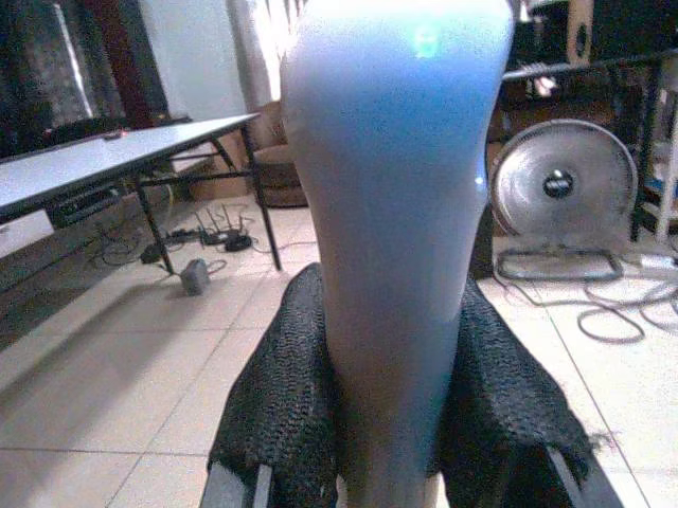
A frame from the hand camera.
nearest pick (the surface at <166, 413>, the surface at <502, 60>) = the surface at <502, 60>
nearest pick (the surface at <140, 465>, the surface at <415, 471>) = the surface at <415, 471>
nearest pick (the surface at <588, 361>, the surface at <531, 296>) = the surface at <588, 361>
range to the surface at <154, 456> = 95.6 centimetres
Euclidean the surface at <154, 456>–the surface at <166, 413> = 12.9 centimetres
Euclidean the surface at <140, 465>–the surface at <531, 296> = 110.9 centimetres
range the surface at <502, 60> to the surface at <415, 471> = 6.4 centimetres
